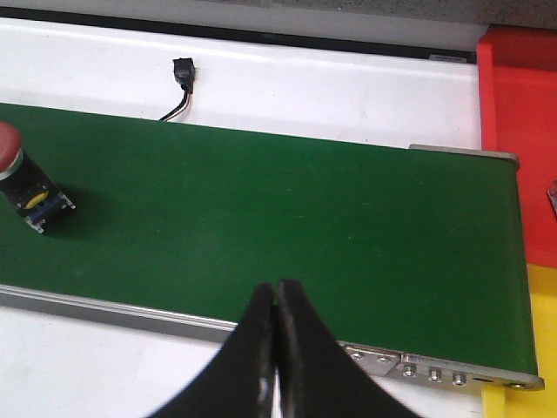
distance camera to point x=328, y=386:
6.8 centimeters
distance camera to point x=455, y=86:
44.2 centimeters
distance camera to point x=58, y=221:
30.6 centimeters
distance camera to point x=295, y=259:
28.4 centimeters
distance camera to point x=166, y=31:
50.3 centimeters
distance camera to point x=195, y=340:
32.8 centimeters
